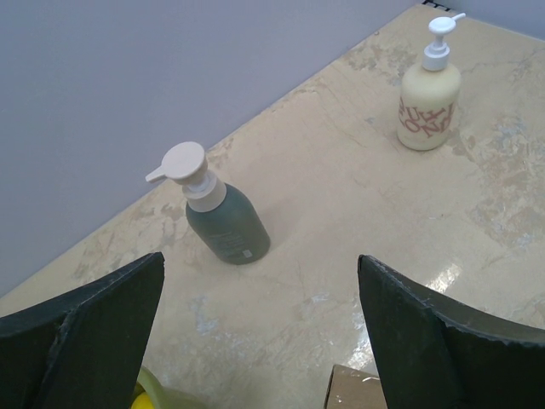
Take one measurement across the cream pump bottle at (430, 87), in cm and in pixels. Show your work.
Real span ≈ 18.6 cm
Endpoints: (424, 150), (437, 17)
Span in pixels = sqrt((437 - 424)^2 + (150 - 17)^2) = 134 px
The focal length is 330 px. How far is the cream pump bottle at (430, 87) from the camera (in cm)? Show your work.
Depth = focal length * real span / span in pixels = 330 * 18.6 / 134 = 45.8 cm
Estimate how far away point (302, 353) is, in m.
0.406
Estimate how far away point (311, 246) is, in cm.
48.0
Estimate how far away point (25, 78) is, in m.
0.397
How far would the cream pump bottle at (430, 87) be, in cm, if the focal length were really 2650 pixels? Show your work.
Depth = focal length * real span / span in pixels = 2650 * 18.6 / 134 = 367.8 cm
